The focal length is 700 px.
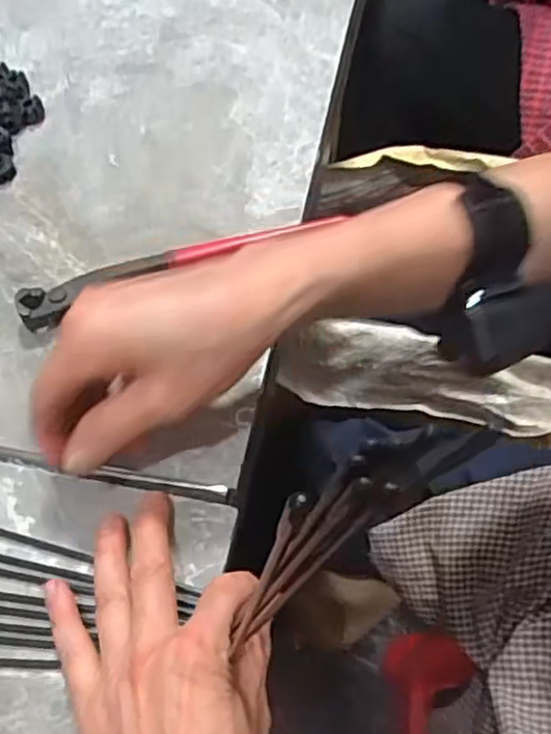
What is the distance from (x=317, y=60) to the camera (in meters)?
0.535

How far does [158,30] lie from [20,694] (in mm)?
477

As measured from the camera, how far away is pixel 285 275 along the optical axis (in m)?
0.317

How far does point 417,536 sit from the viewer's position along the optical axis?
0.606 meters

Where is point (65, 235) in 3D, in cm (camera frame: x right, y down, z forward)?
(-13.6, -8.3, 45.9)

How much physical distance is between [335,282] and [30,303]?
19.3 cm

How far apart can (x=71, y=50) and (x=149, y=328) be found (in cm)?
35.3

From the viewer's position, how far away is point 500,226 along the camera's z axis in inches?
14.26

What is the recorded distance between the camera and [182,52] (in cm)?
54.7

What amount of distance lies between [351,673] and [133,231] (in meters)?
0.771

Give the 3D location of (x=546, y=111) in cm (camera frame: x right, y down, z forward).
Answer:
(26.9, -25.1, 76.9)

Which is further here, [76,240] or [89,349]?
[76,240]

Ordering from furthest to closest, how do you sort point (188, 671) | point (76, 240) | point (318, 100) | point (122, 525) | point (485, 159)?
point (485, 159)
point (318, 100)
point (76, 240)
point (122, 525)
point (188, 671)

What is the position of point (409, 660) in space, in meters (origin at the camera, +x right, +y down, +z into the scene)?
(0.197, 0.433, 0.995)

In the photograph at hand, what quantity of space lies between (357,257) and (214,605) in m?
0.167

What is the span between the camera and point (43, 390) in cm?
30.7

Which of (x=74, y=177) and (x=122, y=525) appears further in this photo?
(x=74, y=177)

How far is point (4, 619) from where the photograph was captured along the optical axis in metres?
0.323

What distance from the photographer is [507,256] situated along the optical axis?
370 millimetres

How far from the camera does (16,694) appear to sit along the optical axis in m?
0.304

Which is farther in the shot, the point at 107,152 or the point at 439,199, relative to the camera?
the point at 107,152

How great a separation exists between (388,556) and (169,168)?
375 mm

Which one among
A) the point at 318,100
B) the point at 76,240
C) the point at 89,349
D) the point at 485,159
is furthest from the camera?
the point at 485,159
